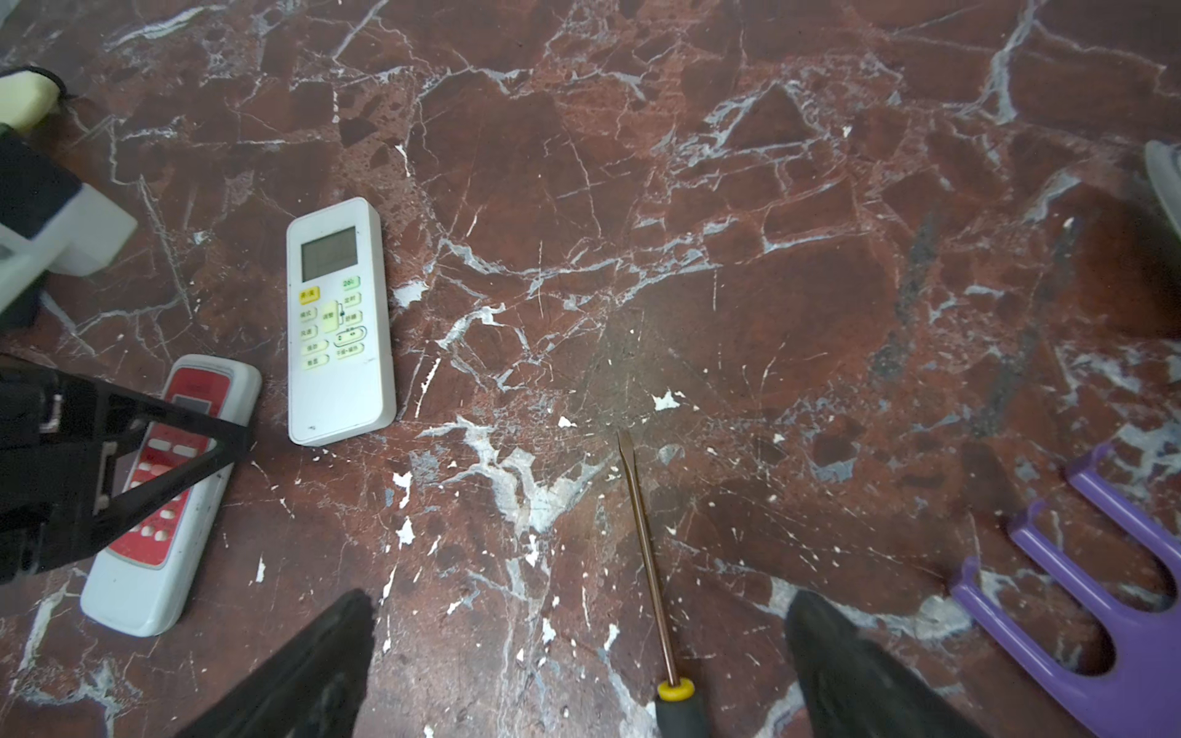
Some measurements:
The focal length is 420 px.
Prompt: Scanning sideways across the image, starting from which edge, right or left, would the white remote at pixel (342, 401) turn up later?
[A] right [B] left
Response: [A] right

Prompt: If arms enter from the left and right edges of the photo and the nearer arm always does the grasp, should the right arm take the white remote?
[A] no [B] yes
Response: [A] no

